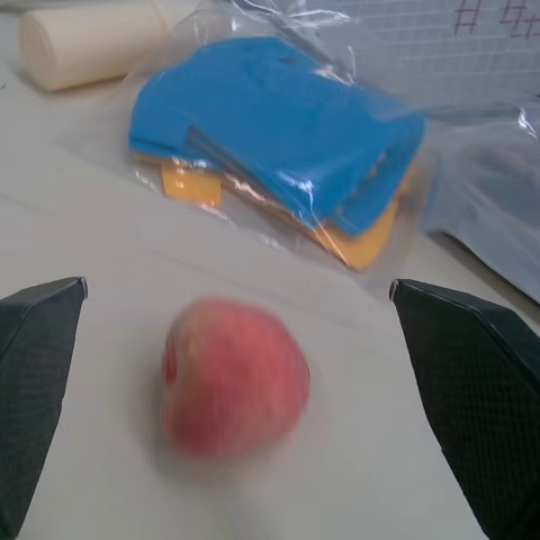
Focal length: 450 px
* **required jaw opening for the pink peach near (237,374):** 2.0 inches
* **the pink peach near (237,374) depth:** 5.4 inches
